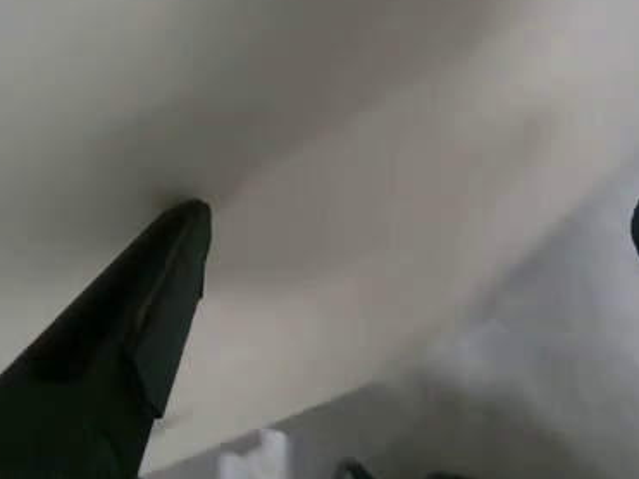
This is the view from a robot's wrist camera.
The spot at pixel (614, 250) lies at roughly 24.5 inches from the camera.
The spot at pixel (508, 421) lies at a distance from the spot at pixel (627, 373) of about 5.8 inches.
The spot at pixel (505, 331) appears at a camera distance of 26.4 inches.
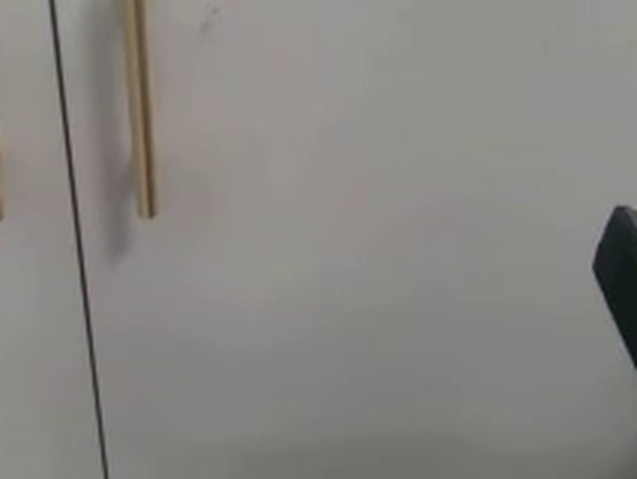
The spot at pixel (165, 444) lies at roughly 25.0 inches from the camera.
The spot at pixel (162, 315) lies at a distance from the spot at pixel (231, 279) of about 1.9 inches.
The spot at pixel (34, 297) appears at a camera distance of 21.5 inches.
